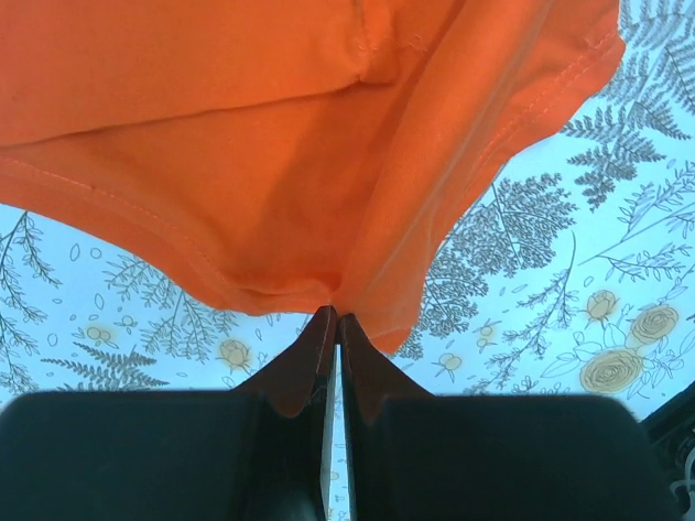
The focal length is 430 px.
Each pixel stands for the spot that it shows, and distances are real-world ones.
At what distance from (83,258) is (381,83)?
18.1 centimetres

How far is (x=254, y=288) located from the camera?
0.753ft

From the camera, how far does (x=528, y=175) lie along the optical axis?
0.711ft

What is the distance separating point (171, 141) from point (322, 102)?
7.1 cm

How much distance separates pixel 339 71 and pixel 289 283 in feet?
0.353

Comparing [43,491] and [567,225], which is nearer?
[43,491]

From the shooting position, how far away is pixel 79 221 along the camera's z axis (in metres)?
0.216

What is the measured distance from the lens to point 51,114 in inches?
7.26

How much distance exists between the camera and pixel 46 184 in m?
0.205

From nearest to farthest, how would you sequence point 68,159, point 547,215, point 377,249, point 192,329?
1. point 377,249
2. point 68,159
3. point 547,215
4. point 192,329

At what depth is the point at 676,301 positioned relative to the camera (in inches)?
10.05

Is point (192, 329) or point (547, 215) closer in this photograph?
point (547, 215)

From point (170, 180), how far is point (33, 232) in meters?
0.086

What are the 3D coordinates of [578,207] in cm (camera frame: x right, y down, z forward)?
(12.0, -2.7, 22.5)

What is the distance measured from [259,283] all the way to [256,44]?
0.375ft

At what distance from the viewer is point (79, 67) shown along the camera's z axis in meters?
0.179

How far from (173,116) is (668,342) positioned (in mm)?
310

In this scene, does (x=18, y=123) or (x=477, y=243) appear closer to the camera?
(x=18, y=123)

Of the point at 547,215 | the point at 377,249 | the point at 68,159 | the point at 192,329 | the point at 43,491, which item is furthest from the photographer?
the point at 192,329

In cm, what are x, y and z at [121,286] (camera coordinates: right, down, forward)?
(-12.7, 1.5, 24.0)

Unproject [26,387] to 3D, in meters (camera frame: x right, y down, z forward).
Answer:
(-0.209, 0.082, 0.273)

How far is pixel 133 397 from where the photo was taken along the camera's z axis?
0.033 metres

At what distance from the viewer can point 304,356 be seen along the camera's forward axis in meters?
0.097
